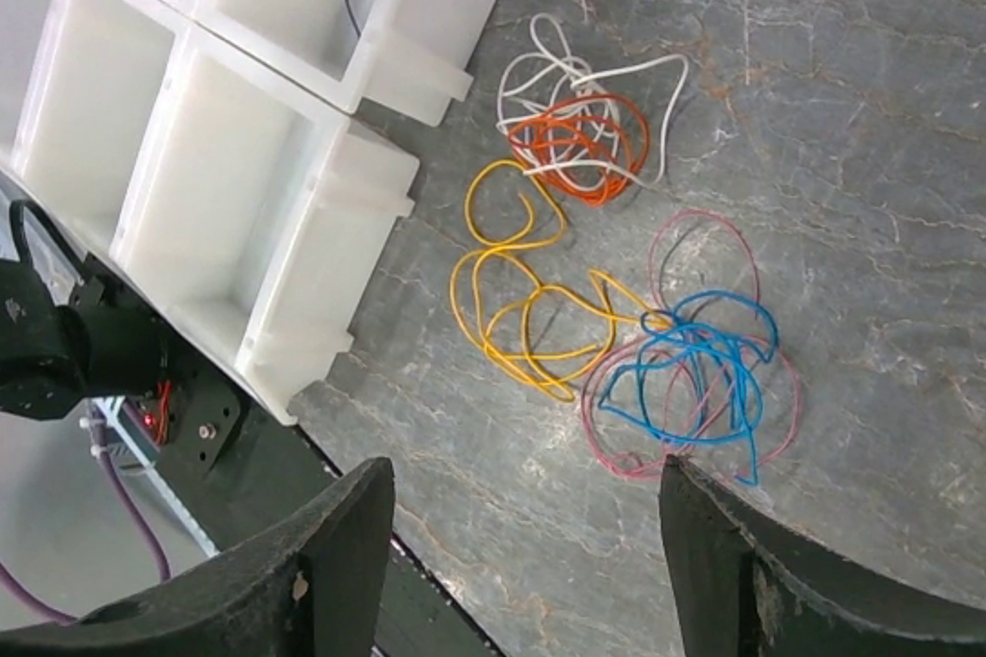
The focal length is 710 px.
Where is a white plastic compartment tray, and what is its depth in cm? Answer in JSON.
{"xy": [266, 202], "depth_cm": 44.9}
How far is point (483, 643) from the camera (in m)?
0.398
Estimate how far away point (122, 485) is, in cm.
54.2
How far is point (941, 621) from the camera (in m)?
0.066
